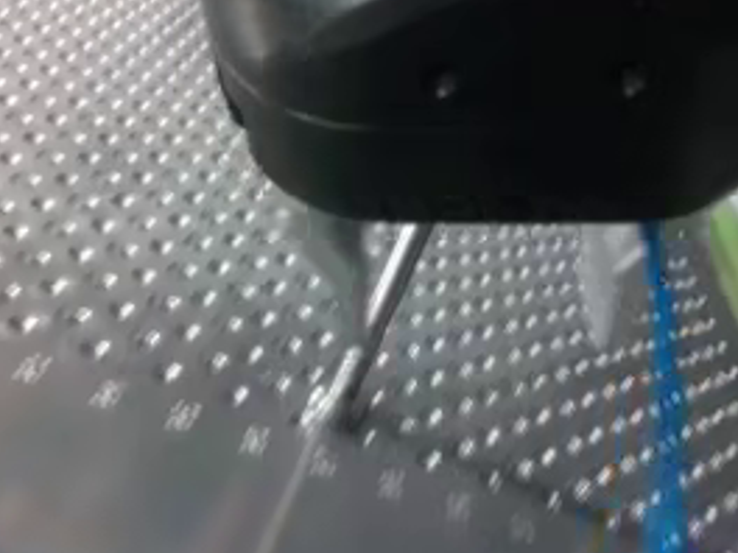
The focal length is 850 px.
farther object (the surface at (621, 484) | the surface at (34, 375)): The surface at (621, 484)
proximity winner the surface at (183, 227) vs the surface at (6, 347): The surface at (6, 347)
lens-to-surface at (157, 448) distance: 0.217 m
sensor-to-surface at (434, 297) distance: 0.328 m
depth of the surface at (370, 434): 0.249 m
